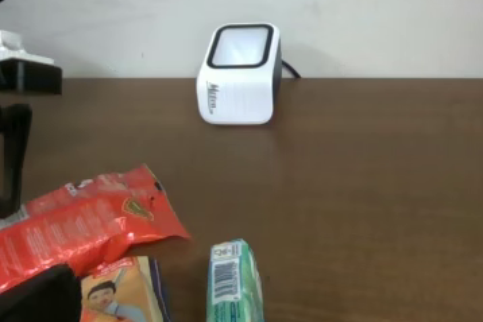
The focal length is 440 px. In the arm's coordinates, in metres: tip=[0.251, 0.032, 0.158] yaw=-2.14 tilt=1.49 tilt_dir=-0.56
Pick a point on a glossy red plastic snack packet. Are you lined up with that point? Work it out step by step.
Glossy red plastic snack packet: at (77, 227)
Going straight down, the gripper lands: below the image
Gap right in the image ≈ -0.169 m
Gap up in the image ≈ 0.180 m
Image right, in the arm's axes = (cos(yaw), sin(yaw)) = (cos(-2.14), sin(-2.14)) = (-0.539, -0.842)
Image up, in the arm's axes = (-sin(yaw), cos(yaw)) = (0.842, -0.539)
Move = gap right · image right + gap up · image up = -0.169 · (-0.539, -0.842) + 0.180 · (0.842, -0.539) = (0.243, 0.045) m
New position = tip + move = (0.251, 0.032) + (0.243, 0.045) = (0.494, 0.077) m
Length of the move = √(0.243² + 0.045²) = 0.247 m
Lined up (within 0.02 m)? 0.247 ≥ 0.02, so no
